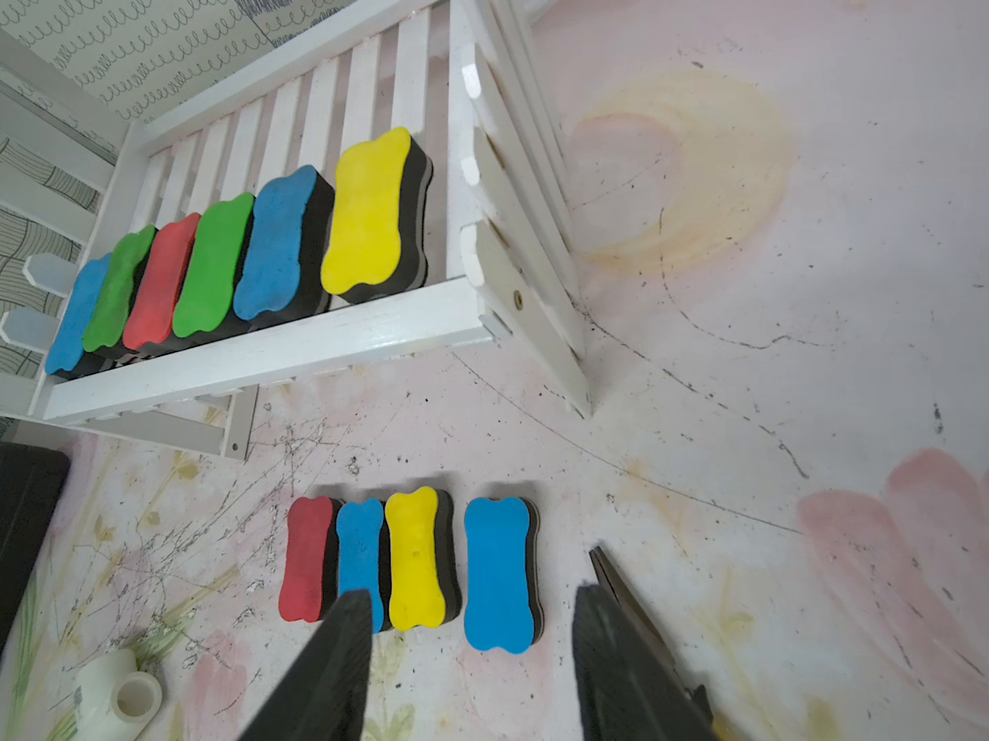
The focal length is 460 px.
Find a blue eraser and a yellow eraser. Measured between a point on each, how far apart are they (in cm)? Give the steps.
Blue eraser: at (503, 616), depth ≈ 23.7 cm
Yellow eraser: at (425, 590), depth ≈ 25.8 cm
Offset in the image plane ≈ 4.2 cm
Depth offset = 25.8 - 23.7 = 2.1 cm
Distance = √(offset in the image plane² + depth offset²) = √(4.2² + 2.1²) = 4.7 cm
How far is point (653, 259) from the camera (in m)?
0.287
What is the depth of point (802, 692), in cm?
19.6
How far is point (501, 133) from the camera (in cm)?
16.9
